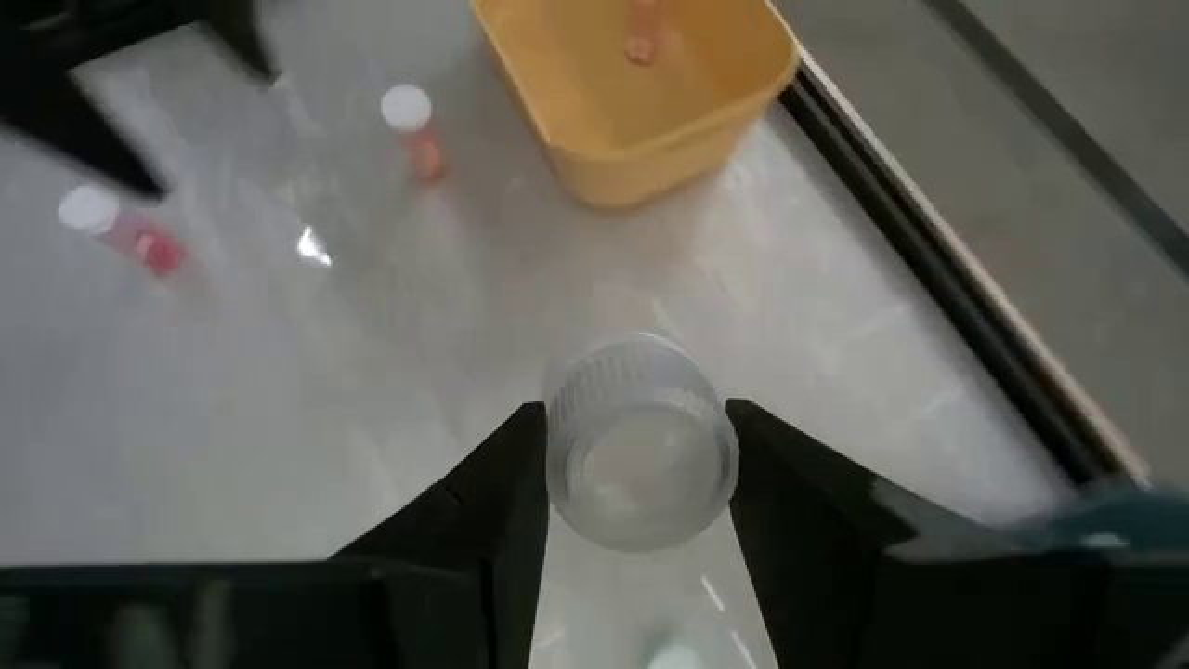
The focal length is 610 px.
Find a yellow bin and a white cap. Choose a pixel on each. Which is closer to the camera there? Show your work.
Yellow bin: at (675, 101), depth ≈ 39.9 cm
White cap: at (405, 108), depth ≈ 33.2 cm
Compare the depths: 33.2 < 39.9
Answer: white cap
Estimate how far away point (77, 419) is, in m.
0.34
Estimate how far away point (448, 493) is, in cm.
7.2
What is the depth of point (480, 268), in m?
0.36
